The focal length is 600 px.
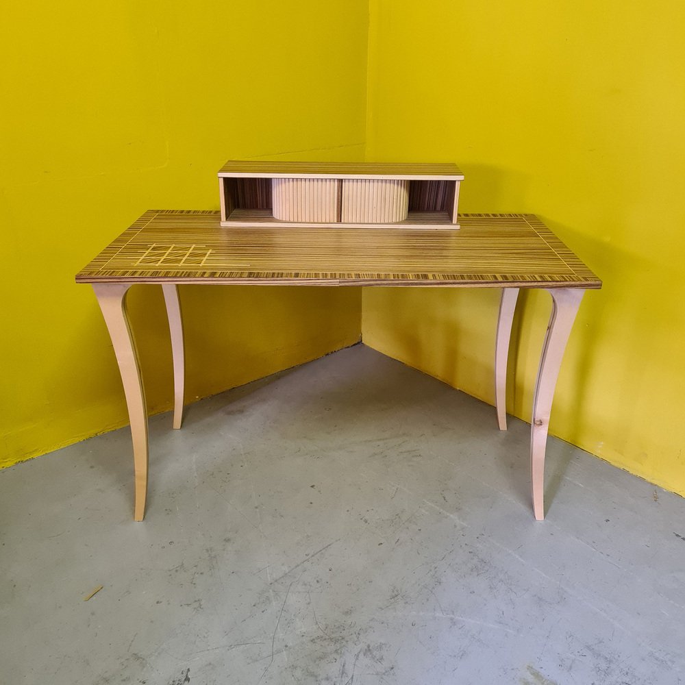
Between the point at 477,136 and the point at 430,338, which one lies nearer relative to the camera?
the point at 477,136

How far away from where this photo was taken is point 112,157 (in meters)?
1.76

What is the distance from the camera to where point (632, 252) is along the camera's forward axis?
1.66m

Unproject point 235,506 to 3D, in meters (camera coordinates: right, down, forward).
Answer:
(-0.30, 0.45, 1.67)

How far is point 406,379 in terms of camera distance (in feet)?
7.70

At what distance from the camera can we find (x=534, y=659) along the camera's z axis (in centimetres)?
125

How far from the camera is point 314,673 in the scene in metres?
1.21

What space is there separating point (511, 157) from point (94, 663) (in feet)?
5.67

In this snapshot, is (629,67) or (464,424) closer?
(629,67)

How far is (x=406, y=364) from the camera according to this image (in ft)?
8.11

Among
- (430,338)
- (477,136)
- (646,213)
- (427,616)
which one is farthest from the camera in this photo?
(430,338)

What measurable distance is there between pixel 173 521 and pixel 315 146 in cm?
136

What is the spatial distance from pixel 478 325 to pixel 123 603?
1412mm

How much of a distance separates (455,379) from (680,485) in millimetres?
822

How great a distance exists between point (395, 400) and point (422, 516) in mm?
622

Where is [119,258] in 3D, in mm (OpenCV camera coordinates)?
(-520, -196, 1402)

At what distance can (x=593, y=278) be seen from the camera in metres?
1.32

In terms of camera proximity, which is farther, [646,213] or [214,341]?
[214,341]

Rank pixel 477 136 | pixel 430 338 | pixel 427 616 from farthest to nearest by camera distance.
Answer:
pixel 430 338, pixel 477 136, pixel 427 616

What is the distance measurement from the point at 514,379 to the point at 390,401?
0.44 metres

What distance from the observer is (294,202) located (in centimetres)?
162

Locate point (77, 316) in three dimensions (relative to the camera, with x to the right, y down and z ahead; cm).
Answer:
(-81, -8, 184)

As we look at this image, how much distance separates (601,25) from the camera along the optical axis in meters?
1.57
